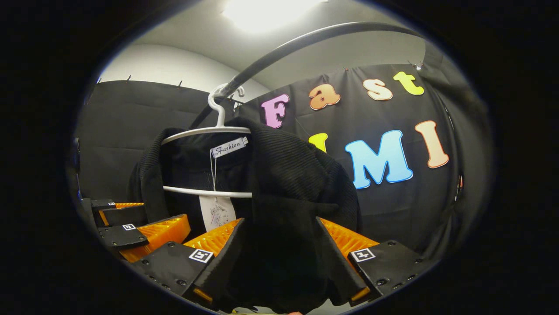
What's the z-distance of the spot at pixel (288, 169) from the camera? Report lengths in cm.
roughly 15.0 cm
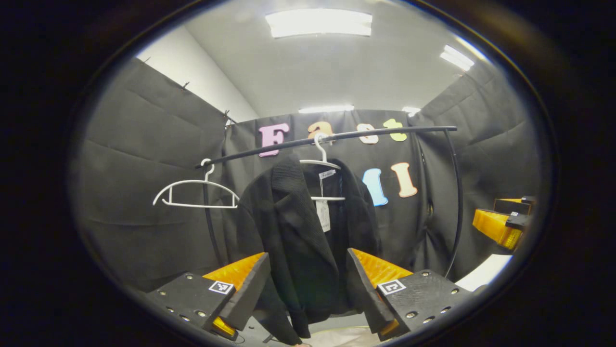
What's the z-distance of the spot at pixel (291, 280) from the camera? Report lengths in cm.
roughly 26.0 cm
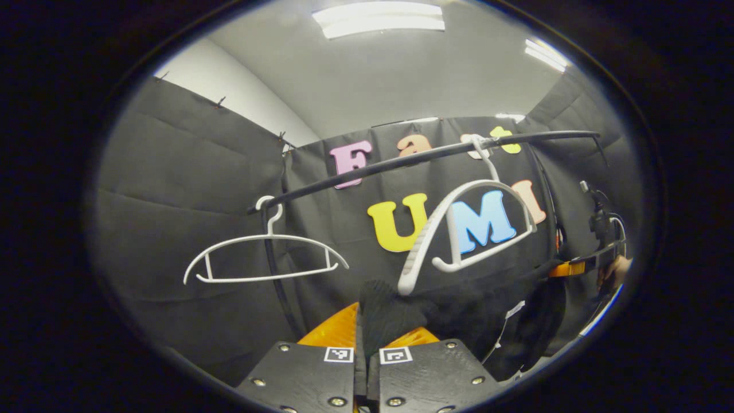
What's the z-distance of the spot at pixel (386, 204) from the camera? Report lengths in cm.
roughly 102.1 cm
